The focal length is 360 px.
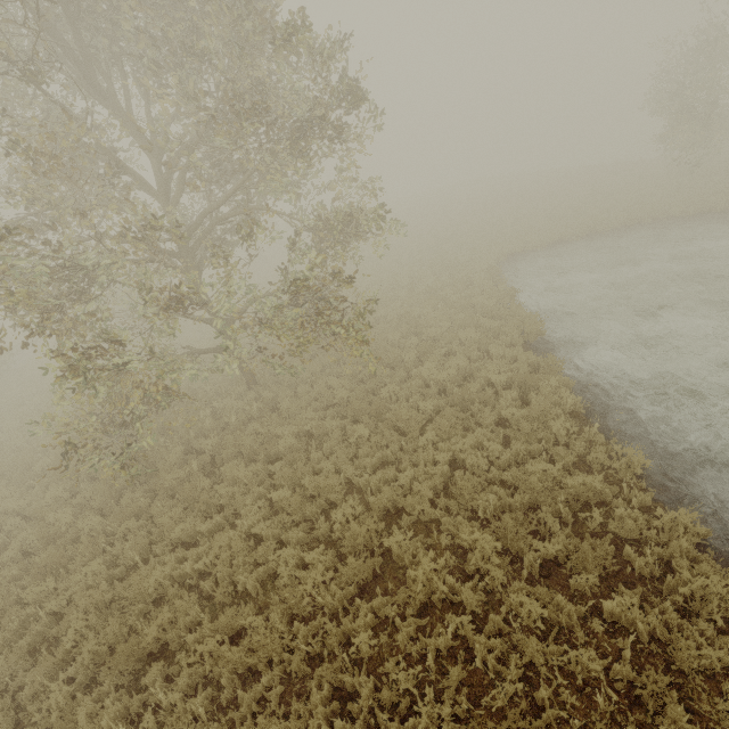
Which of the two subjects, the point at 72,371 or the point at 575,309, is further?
the point at 575,309

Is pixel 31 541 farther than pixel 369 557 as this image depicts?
Yes

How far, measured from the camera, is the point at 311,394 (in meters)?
11.6

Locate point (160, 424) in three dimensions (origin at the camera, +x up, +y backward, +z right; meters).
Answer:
(-2.02, -12.29, -6.89)

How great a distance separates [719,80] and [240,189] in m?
26.2

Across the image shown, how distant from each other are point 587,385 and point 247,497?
28.6 feet

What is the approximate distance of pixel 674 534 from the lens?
5.40 m

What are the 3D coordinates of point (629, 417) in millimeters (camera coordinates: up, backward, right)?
(-1172, -8062, 5858)

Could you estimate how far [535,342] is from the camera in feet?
37.9

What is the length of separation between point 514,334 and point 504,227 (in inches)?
571

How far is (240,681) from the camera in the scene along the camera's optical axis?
545 centimetres

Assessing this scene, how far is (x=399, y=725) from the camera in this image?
4.36 m

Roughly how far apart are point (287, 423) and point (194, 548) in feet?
13.3

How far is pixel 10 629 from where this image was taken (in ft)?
22.5

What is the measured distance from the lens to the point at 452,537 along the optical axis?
21.6 feet

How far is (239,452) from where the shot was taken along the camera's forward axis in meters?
10.4

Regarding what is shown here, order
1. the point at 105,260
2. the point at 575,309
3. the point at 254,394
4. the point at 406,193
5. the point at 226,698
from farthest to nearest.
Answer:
the point at 406,193
the point at 575,309
the point at 254,394
the point at 105,260
the point at 226,698

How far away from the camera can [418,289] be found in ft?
56.2

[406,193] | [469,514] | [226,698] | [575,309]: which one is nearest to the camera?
[226,698]

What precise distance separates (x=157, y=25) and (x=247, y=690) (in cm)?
1273

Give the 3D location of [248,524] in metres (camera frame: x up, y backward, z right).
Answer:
(-3.37, -7.68, -2.44)

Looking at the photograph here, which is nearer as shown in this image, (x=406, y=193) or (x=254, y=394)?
(x=254, y=394)

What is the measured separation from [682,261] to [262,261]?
29976 mm
